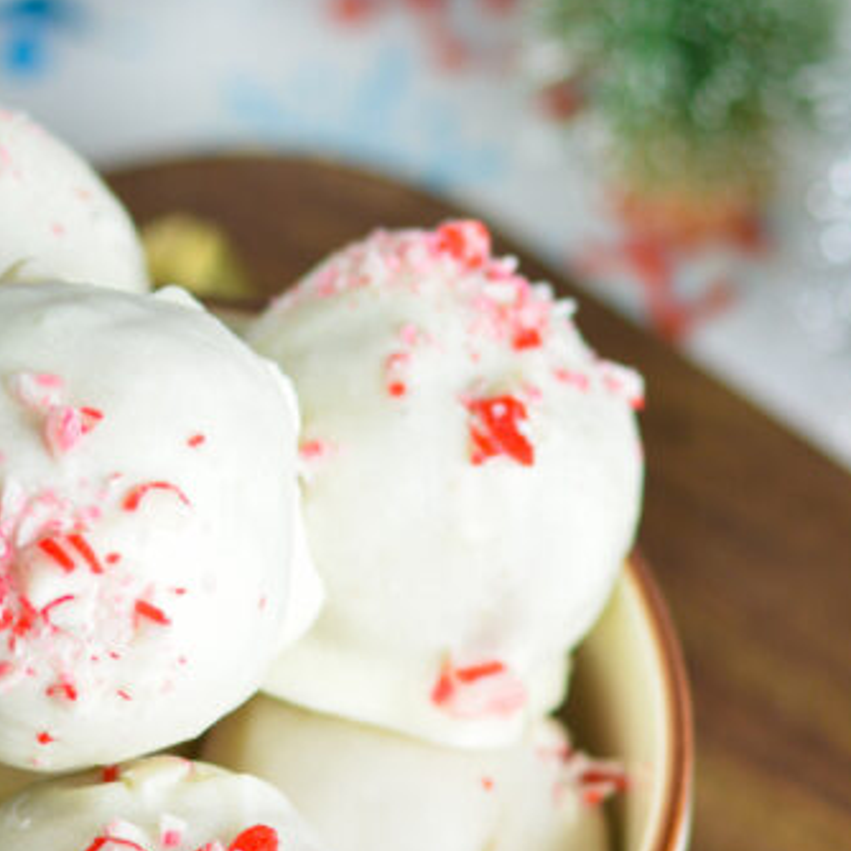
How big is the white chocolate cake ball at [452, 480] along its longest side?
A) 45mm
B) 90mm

A

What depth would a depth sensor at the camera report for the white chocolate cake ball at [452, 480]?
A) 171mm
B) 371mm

B

